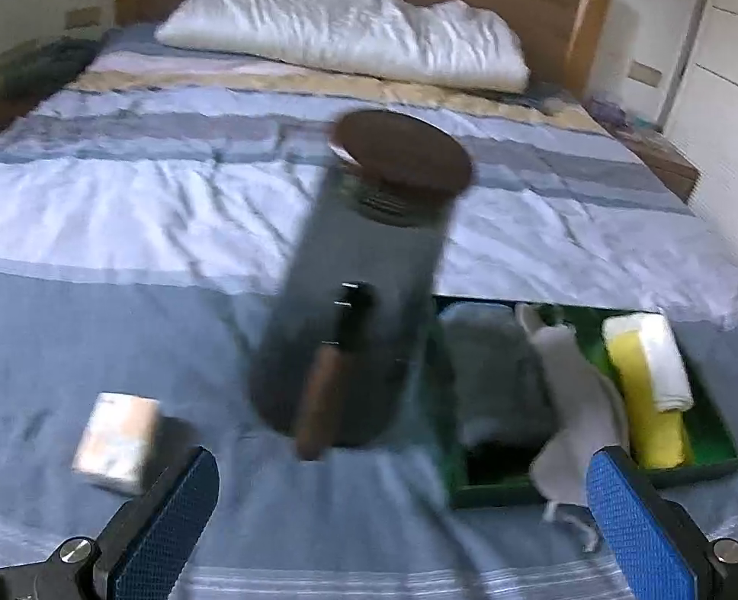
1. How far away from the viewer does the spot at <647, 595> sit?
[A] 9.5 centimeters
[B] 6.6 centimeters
B
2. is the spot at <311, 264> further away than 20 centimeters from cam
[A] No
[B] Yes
B
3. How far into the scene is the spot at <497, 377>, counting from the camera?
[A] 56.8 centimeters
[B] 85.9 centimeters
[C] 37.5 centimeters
C
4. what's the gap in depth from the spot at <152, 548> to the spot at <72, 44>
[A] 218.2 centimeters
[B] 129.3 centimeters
B
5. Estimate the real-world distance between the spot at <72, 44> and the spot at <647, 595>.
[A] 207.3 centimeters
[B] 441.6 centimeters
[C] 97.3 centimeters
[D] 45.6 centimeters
A
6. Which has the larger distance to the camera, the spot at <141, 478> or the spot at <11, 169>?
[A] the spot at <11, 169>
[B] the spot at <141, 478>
A
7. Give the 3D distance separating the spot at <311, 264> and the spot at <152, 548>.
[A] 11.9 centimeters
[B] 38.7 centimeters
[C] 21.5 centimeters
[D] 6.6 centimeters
C
